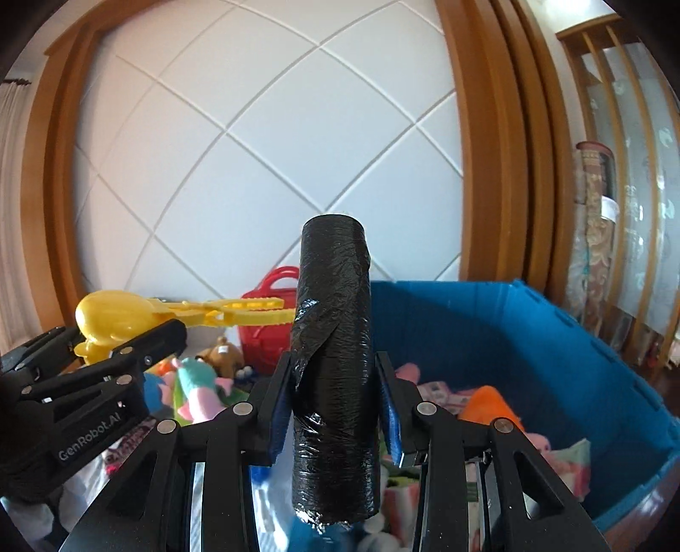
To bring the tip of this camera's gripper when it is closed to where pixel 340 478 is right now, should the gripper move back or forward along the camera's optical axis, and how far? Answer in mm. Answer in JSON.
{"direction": "back", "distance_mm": 51}

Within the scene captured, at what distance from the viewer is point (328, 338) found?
10.5cm

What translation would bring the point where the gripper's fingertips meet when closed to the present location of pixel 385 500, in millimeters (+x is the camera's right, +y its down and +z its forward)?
(63, 232, 121)

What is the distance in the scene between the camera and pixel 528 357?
41.9 centimetres

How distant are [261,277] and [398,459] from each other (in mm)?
788

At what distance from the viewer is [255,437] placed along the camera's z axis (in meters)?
0.069

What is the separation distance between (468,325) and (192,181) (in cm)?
89.0

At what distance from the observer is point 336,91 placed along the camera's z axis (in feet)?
2.067

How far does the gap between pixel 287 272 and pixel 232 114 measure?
535 mm

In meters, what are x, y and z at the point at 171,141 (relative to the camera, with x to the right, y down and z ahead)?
(-0.538, -0.491, 0.635)

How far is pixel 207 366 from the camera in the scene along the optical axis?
540mm

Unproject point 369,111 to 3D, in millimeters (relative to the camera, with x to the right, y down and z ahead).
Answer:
(105, -545, 657)

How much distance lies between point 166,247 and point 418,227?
838 mm

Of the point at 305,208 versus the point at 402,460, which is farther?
the point at 305,208

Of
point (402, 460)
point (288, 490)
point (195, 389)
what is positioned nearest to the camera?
point (402, 460)

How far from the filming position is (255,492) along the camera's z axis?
0.357 metres

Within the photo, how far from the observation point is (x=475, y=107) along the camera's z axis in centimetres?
55.4

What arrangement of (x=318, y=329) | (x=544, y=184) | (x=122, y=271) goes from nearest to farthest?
(x=318, y=329)
(x=544, y=184)
(x=122, y=271)

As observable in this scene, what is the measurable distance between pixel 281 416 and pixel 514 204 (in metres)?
0.827

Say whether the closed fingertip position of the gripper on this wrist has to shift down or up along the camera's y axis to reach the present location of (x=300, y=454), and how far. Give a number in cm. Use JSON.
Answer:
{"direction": "down", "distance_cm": 2.7}

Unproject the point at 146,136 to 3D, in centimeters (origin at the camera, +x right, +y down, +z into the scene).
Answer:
(-65.1, -53.2, 61.3)

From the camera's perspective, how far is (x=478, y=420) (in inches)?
11.94

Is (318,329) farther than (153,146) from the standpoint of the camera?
No

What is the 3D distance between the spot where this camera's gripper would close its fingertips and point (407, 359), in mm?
526

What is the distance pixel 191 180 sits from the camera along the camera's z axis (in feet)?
2.259

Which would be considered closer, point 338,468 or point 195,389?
point 338,468

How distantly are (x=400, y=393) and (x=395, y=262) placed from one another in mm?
760
